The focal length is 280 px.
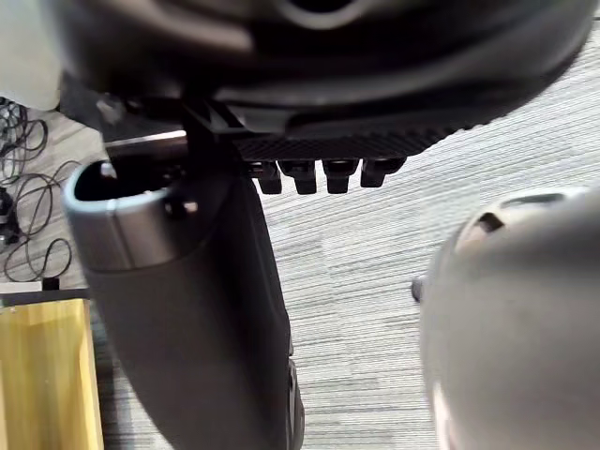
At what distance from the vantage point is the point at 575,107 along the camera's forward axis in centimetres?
45.4

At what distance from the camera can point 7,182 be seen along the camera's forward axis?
36.32 inches

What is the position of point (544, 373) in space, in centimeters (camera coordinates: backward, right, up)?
(-12.3, 10.4, -6.4)

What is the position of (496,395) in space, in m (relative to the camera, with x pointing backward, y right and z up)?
(-0.141, 0.094, -0.083)

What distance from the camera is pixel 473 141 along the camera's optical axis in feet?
1.633

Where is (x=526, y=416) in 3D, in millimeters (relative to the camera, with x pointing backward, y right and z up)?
(-126, 99, -85)

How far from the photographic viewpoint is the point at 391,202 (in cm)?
54.0

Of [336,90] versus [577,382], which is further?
[577,382]

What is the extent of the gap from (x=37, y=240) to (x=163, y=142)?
111.6cm

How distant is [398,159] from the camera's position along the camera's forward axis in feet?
0.358

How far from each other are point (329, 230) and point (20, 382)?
29.19 inches

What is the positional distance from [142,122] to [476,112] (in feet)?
0.202

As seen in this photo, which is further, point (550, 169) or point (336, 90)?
point (550, 169)

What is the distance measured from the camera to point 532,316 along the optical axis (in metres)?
0.142

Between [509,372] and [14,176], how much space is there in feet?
4.387

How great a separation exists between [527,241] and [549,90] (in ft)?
1.476

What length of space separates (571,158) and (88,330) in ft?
3.440

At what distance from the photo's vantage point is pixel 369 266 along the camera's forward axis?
0.547 meters

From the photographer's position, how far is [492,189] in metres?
0.480

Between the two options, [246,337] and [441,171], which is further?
[441,171]

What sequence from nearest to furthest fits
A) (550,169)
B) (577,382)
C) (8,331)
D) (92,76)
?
(92,76)
(577,382)
(550,169)
(8,331)

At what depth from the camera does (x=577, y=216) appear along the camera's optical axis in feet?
0.602

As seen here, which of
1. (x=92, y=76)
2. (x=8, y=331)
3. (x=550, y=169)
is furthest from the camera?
(x=8, y=331)
